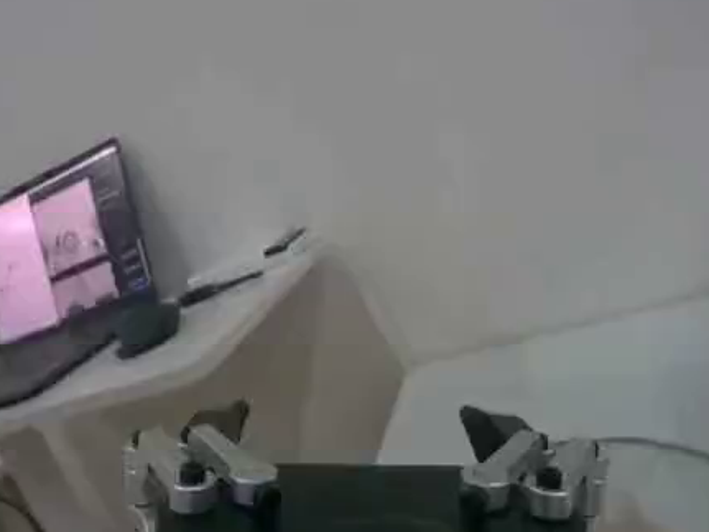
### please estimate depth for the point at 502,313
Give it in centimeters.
Roughly 69.1 cm.

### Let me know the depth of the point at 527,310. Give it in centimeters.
Roughly 68.2 cm.

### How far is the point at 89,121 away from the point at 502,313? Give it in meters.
Roughly 0.631 m.

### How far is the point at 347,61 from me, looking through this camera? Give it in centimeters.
Roughly 65.4 cm.

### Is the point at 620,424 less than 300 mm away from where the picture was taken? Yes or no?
No.

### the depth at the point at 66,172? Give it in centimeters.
Roughly 78.9 cm.

